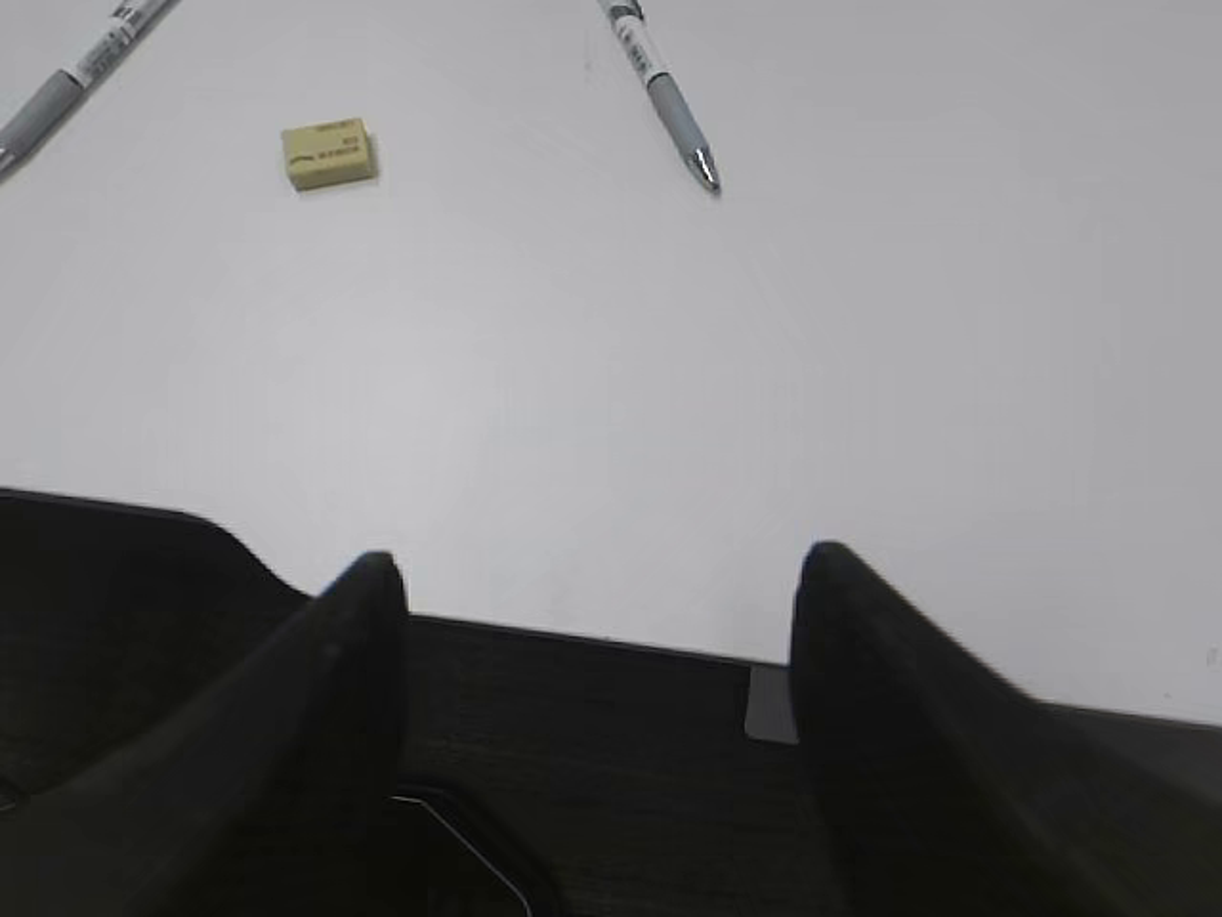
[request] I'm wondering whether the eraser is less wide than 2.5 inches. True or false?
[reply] True.
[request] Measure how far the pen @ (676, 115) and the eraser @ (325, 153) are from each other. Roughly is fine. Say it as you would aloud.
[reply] Five inches.
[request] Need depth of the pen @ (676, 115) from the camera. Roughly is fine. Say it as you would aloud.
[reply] Fifteen inches.
